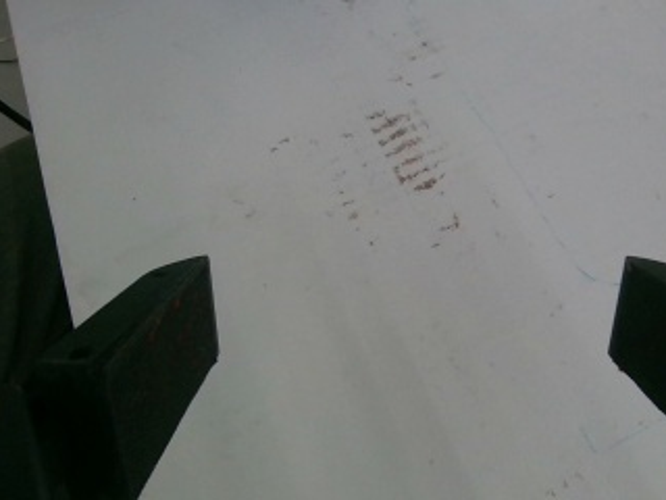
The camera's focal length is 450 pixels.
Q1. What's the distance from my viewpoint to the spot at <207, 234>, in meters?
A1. Looks like 0.302 m.

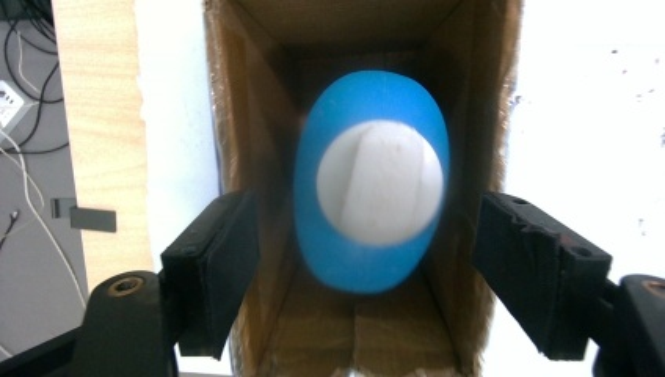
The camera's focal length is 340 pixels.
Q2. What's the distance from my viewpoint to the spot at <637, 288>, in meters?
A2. Looks like 0.060 m.

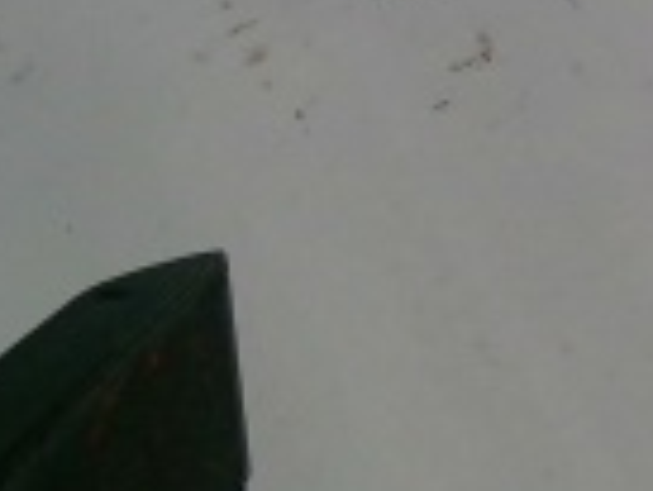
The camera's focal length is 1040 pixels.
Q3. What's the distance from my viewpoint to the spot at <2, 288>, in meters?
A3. Looks like 0.322 m.

